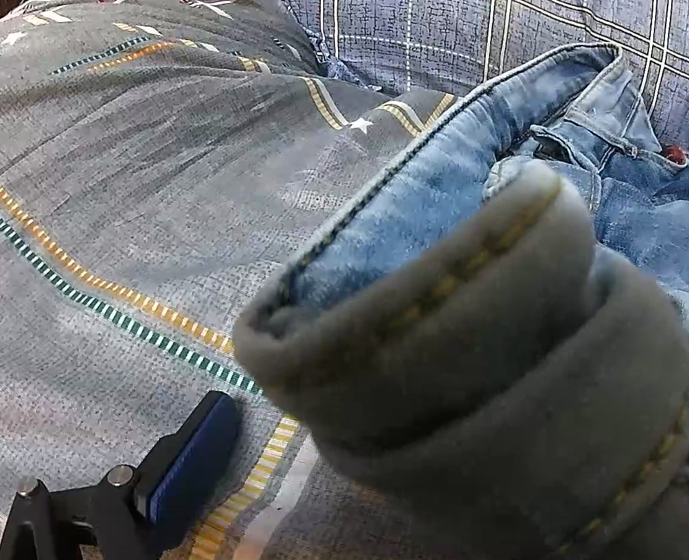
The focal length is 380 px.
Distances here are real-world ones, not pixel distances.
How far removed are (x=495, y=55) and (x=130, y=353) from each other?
32.5 cm

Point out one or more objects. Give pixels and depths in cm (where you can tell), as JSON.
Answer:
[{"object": "grey patterned bed cover", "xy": [85, 210], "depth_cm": 13.4}, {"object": "waistband", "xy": [485, 358]}]

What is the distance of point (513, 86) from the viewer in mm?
177

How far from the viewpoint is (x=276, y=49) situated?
0.255m

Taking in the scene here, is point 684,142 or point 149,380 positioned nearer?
point 149,380

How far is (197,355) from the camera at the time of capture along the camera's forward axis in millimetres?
118

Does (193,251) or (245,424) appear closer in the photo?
(245,424)

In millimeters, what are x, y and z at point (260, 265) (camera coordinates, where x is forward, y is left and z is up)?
(147, 33, 6)

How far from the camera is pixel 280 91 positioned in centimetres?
22.7

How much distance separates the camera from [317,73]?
30.2 centimetres

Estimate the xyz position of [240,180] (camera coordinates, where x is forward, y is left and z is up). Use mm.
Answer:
(185, 54, 51)

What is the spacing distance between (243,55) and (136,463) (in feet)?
0.815

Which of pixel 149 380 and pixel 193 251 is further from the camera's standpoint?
pixel 193 251

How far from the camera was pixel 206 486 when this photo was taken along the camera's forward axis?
0.083 m

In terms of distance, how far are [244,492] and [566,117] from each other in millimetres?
261

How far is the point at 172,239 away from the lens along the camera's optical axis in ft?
0.485

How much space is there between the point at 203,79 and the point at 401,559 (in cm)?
24.2

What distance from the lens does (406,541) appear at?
81mm
